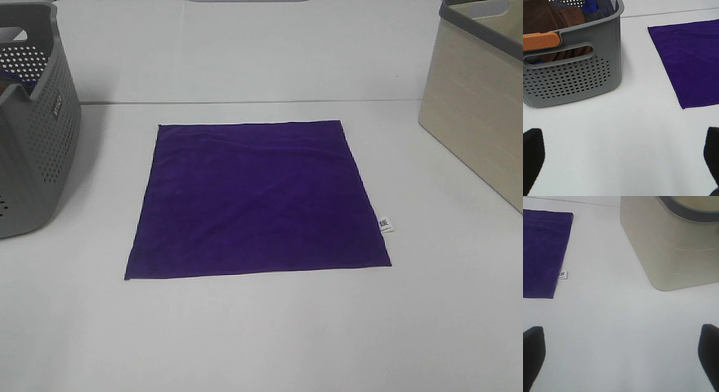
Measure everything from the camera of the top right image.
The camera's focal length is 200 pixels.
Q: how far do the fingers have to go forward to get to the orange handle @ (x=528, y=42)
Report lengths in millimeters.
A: 210 mm
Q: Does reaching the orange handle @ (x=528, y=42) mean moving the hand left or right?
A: Left
